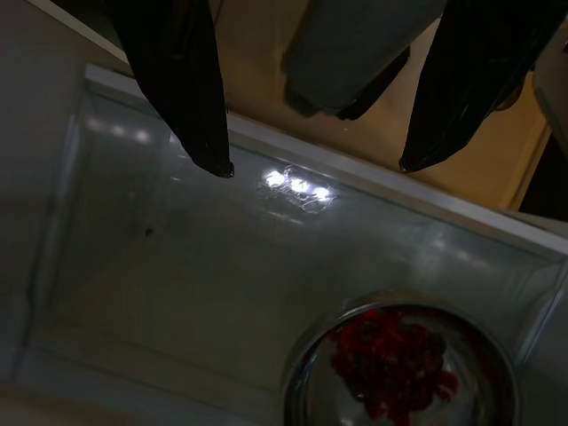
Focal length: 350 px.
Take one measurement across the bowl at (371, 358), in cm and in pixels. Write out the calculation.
True size ≈ 16.1 cm
Endpoints: (288, 358), (508, 358)
Size in the image = 508 - 288 = 220 px
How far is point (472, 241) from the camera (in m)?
0.34
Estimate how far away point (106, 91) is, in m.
0.30
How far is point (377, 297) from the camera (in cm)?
27.1
